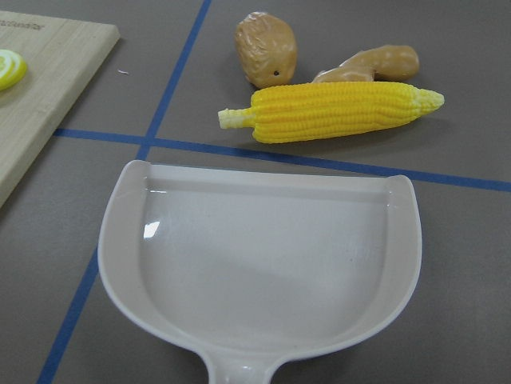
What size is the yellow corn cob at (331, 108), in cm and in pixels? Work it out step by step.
Real size ≈ 21.0 cm
Endpoints: (218, 119), (443, 99)
Size in pixels = sqrt((443 - 218)^2 + (119 - 99)^2) = 226 px
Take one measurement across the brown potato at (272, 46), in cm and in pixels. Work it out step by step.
Real size ≈ 5.9 cm
Endpoints: (237, 53), (295, 43)
Size in pixels = sqrt((295 - 237)^2 + (53 - 43)^2) = 59 px
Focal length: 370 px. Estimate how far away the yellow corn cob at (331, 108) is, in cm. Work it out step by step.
Distance from the camera = focal length * real size / size in pixels = 370 * 21.0 / 226 = 34.4 cm
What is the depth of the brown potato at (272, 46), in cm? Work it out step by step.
Distance from the camera = focal length * real size / size in pixels = 370 * 5.9 / 59 = 37.0 cm
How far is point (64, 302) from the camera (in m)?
0.28
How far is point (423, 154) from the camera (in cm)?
34.5
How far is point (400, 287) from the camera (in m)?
0.25
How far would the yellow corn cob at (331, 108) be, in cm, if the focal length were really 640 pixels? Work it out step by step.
Distance from the camera = focal length * real size / size in pixels = 640 * 21.0 / 226 = 59.5 cm
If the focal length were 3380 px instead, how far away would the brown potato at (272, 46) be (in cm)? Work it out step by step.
Distance from the camera = focal length * real size / size in pixels = 3380 * 5.9 / 59 = 338.0 cm
